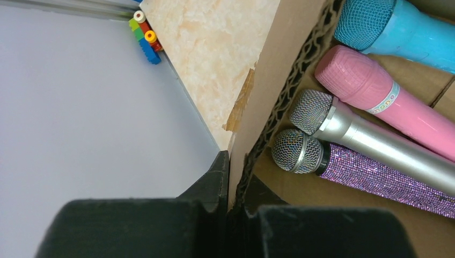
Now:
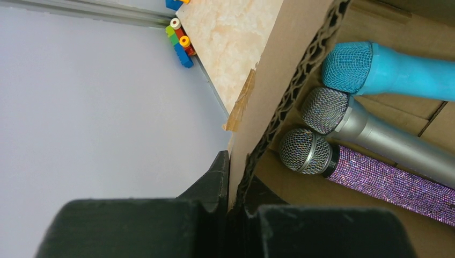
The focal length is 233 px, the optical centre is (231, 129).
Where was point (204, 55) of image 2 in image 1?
[172, 52]
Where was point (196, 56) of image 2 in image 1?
[163, 52]
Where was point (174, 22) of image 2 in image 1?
[138, 15]
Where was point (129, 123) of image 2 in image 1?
[93, 128]
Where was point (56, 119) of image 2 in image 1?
[4, 129]
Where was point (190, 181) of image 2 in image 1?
[163, 185]
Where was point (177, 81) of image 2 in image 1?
[144, 80]
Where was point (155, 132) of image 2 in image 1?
[123, 136]
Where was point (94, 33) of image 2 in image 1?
[45, 26]
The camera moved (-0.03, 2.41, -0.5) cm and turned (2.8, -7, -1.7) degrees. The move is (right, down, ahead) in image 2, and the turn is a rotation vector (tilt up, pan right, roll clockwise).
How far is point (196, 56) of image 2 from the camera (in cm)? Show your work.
Same point in image 1: (163, 52)
Lens distortion: small
Corrected for the turn = (163, 52) rotated by (-2.8, 7, 1.7) degrees = (196, 65)
Disparity in y = 65 − 56 = 9 px, too small to triangulate
Depth by eye ≈ 64.3 cm
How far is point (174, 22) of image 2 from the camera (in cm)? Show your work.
Same point in image 1: (138, 15)
Lens distortion: small
Corrected for the turn = (138, 15) rotated by (-2.8, 7, 1.7) degrees = (174, 31)
Disparity in y = 31 − 22 = 9 px, too small to triangulate
Depth by eye ≈ 62.4 cm
